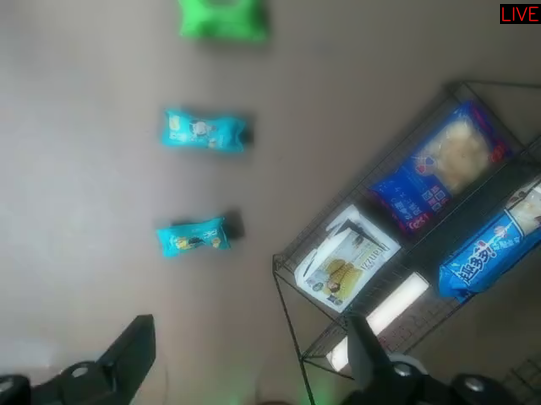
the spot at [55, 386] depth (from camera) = 0.092 metres
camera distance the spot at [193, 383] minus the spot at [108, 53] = 0.148 metres
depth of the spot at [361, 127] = 0.527 metres
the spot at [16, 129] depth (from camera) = 0.541 metres
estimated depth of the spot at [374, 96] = 0.514 metres
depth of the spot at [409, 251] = 0.562 metres
